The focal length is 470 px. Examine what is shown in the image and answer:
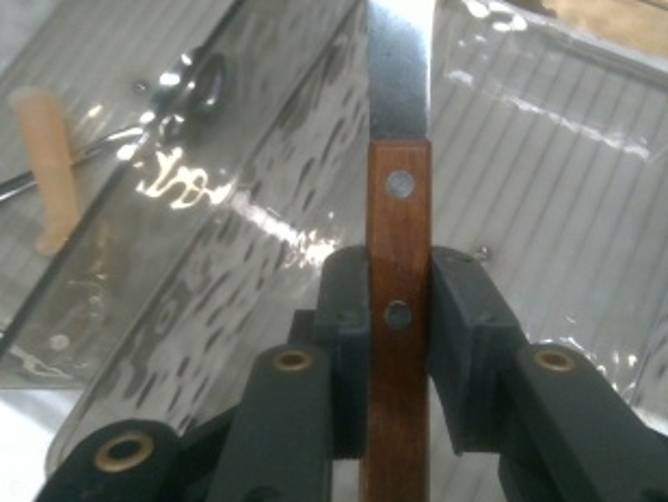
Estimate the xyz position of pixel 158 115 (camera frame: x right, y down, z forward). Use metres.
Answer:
(-0.053, -0.041, 0.146)

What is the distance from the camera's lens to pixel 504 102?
22.2cm

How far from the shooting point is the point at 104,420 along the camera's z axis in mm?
130

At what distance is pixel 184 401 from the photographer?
18.0 centimetres

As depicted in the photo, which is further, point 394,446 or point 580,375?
point 394,446

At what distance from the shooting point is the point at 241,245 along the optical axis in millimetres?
180

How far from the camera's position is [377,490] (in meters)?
0.086

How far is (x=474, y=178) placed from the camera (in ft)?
0.693

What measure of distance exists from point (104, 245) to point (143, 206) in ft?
0.058

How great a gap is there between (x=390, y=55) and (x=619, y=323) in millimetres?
161

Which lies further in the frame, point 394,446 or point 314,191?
point 314,191

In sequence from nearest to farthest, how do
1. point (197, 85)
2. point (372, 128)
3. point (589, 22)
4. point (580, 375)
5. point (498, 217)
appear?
point (580, 375) → point (372, 128) → point (197, 85) → point (498, 217) → point (589, 22)

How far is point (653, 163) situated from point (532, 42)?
0.273 feet

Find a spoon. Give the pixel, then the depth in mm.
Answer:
(11, 191), 228 mm

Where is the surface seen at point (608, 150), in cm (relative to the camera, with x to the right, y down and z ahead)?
(12.7, -4.6, 21.0)

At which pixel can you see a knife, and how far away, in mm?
[396, 221], 83 mm

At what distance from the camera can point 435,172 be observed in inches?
8.42

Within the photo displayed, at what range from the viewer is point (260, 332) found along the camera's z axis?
0.199m

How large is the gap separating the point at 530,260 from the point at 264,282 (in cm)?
11.4
